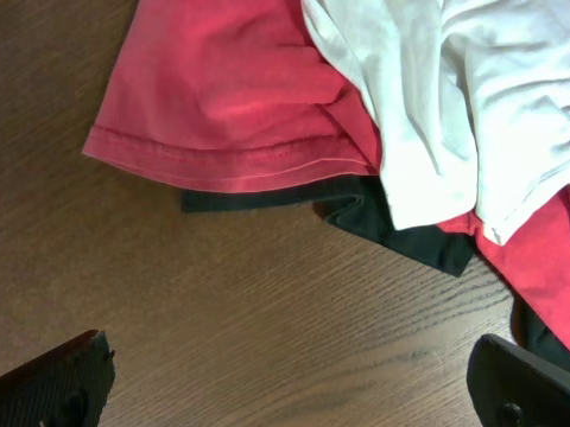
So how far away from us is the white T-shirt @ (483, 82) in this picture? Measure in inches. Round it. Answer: 7 inches
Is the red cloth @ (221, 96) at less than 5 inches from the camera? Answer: no
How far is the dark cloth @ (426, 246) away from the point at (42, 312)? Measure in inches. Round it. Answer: 8 inches
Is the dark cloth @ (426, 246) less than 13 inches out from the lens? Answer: yes
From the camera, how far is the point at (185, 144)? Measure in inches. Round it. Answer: 8 inches
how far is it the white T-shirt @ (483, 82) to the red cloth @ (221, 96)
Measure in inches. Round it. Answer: 5 inches
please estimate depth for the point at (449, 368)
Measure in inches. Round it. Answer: 8 inches
